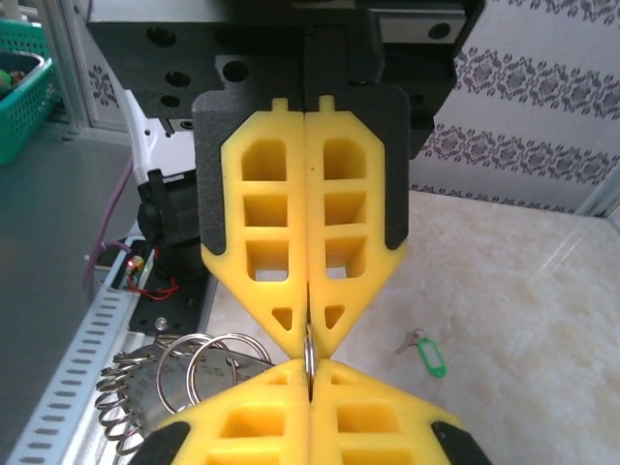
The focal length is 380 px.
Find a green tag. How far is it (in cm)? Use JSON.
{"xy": [429, 351], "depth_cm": 45.0}
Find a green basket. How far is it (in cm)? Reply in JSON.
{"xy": [26, 107], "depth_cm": 55.8}
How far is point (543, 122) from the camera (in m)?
0.68
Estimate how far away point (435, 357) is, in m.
0.45
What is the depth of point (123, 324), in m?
0.41
